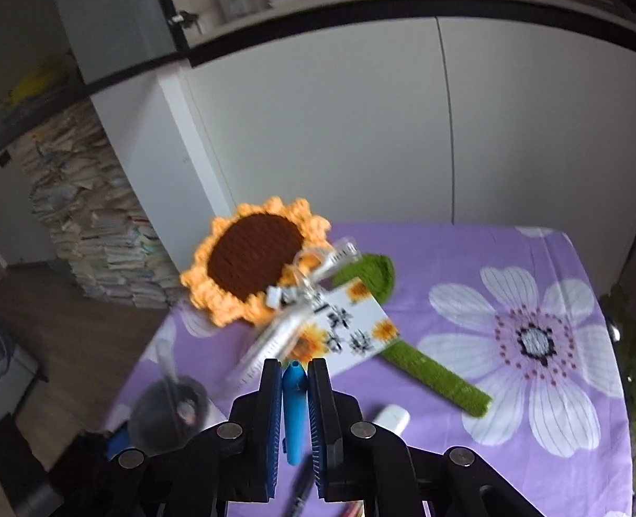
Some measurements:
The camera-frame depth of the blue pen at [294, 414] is 4.6 inches.
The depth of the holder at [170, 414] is 8.4 inches.
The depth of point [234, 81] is 22.6 inches.
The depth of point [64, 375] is 40.6 inches.
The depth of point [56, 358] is 44.4 inches.
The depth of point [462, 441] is 8.8 inches.
